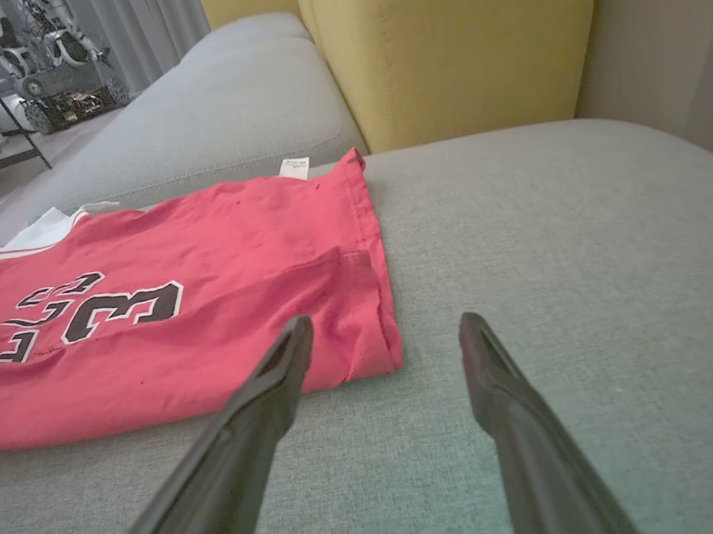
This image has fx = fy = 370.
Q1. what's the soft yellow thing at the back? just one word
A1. cushion

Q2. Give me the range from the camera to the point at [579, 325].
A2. About 0.179 m.

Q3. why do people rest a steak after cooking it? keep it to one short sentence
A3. resting lets the juices settle so the meat stays moist when you cut it.

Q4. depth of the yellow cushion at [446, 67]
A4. About 0.481 m.

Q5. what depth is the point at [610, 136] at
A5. About 0.352 m.

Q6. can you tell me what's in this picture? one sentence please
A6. a red jersey with black and white lettering lies on a grey-green sofa with a yellow cushion behind it, seen between two dark gripper fingers.

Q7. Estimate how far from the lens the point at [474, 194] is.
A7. About 0.291 m.

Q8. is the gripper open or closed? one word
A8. open

